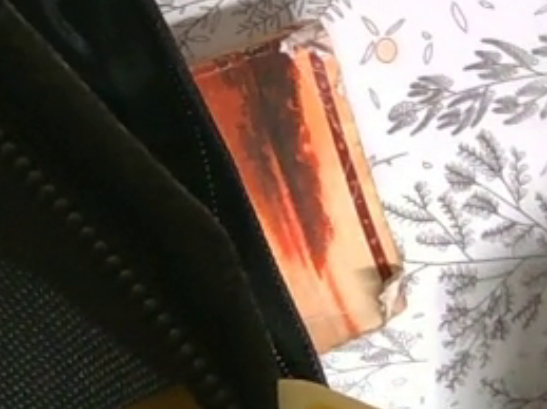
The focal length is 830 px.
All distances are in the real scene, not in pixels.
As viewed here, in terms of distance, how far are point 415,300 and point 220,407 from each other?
0.864 ft

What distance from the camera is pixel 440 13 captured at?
314mm

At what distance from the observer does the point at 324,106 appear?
0.277 meters

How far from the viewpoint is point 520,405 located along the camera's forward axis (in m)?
0.366

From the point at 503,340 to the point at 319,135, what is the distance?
138mm

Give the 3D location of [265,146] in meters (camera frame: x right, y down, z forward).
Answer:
(-0.003, -0.020, 0.272)

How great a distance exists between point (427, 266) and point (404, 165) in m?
0.043

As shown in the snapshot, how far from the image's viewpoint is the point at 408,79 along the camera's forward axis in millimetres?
314

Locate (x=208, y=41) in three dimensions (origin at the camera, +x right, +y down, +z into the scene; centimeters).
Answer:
(-2.3, -5.6, 27.9)

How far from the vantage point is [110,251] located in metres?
0.081

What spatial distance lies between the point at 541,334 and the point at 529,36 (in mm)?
127

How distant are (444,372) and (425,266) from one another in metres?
0.047

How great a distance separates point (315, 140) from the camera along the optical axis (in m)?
0.278

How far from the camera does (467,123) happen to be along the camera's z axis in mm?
329

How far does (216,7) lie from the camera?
10.93 inches

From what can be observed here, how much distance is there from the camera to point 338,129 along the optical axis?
281 mm

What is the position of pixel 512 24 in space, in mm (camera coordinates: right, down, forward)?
(96, -73, 328)
